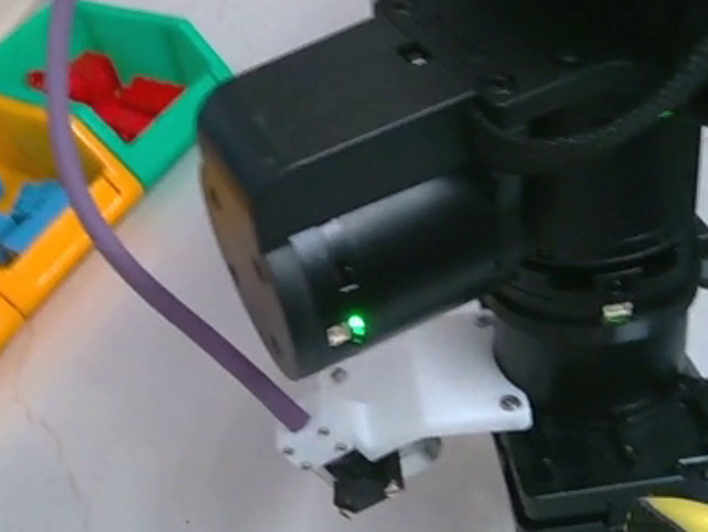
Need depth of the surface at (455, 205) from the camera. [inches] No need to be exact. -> The distance between the lens and the surface at (455, 205) is 6 inches.
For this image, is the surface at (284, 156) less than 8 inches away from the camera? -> Yes.
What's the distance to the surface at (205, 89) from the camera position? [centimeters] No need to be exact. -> In this image, the depth of the surface at (205, 89) is roughly 55 centimeters.
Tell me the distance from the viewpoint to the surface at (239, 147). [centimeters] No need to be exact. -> From the lens, the surface at (239, 147) is about 14 centimeters away.
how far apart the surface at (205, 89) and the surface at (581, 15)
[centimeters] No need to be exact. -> The straight-line distance between the surface at (205, 89) and the surface at (581, 15) is 43 centimeters.
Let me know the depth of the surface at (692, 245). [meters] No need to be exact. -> From the viewpoint of this photo, the surface at (692, 245) is 0.20 meters away.
